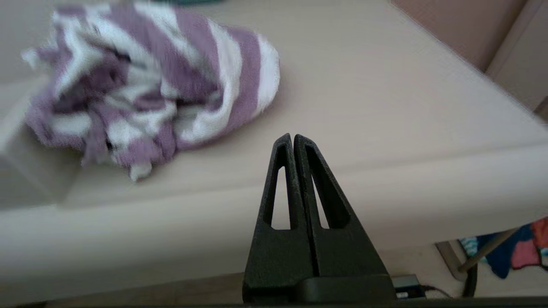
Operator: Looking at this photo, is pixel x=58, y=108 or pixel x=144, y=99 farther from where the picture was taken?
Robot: Pixel x=144, y=99.
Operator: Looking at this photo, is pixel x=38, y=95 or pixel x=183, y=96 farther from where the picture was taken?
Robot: Pixel x=183, y=96.
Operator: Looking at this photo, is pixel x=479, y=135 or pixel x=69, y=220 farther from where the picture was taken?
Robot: Pixel x=479, y=135.
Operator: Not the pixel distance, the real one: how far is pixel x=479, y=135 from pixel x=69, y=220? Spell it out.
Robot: Thirty-two centimetres.
